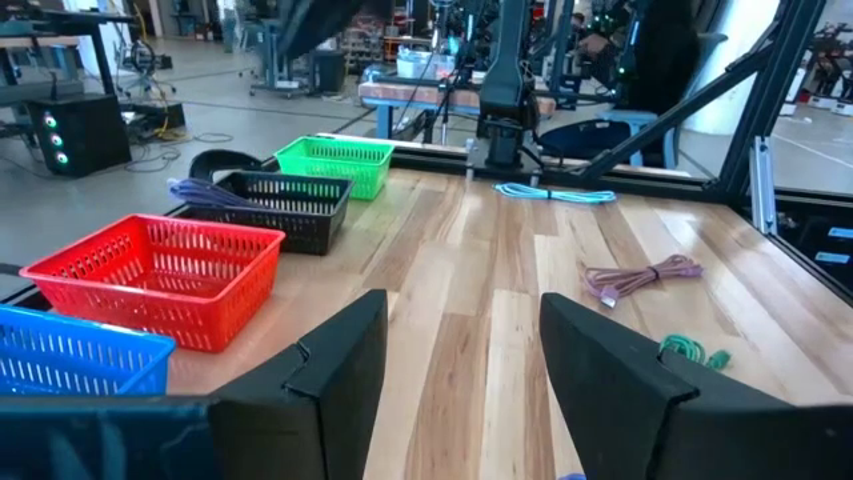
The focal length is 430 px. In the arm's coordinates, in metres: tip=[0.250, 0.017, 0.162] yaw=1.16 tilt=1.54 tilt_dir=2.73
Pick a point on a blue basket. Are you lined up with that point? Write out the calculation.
Blue basket: at (67, 355)
Going straight down, the gripper lands: below the image
Gap right in the image ≈ -0.229 m
Gap up in the image ≈ 0.124 m
Image right, in the arm's axes = (cos(yaw), sin(yaw)) = (cos(1.16), sin(1.16)) = (0.399, 0.917)
Image up, in the arm's axes = (-sin(yaw), cos(yaw)) = (-0.917, 0.399)
Move = gap right × image right + gap up × image up = -0.229 × (0.399, 0.917) + 0.124 × (-0.917, 0.399) = (-0.205, -0.161) m
Target = tip + move = (0.250, 0.017) + (-0.205, -0.161) = (0.045, -0.144) m
Distance to move = √((-0.205)² + (-0.161)²) = 0.261 m
Lined up (within 0.02 m)? 0.261 ≥ 0.02, so no
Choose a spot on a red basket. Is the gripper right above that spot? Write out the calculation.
Red basket: at (169, 278)
Going straight down, the gripper lands: below the image
Gap right in the image ≈ -0.245 m
Gap up in the image ≈ 0.263 m
Image right, in the arm's axes = (cos(yaw), sin(yaw)) = (cos(1.16), sin(1.16)) = (0.399, 0.917)
Image up, in the arm's axes = (-sin(yaw), cos(yaw)) = (-0.917, 0.399)
Move = gap right × image right + gap up × image up = -0.245 × (0.399, 0.917) + 0.263 × (-0.917, 0.399) = (-0.339, -0.120) m
Target = tip + move = (0.250, 0.017) + (-0.339, -0.120) = (-0.089, -0.103) m
Distance to move = √((-0.339)² + (-0.120)²) = 0.360 m
Lined up (within 0.02 m)? 0.360 ≥ 0.02, so no
